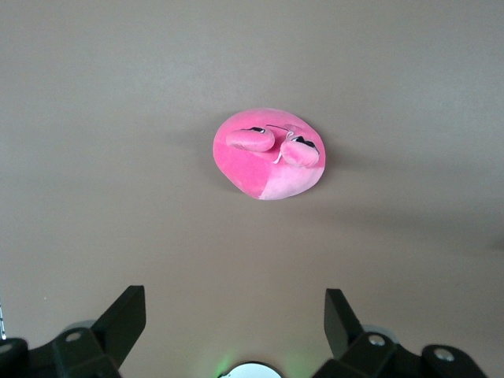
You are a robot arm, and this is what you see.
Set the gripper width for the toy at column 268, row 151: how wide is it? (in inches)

About 7.1 inches, judging by the image.

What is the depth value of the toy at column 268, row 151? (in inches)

Looks like 16.6 inches.

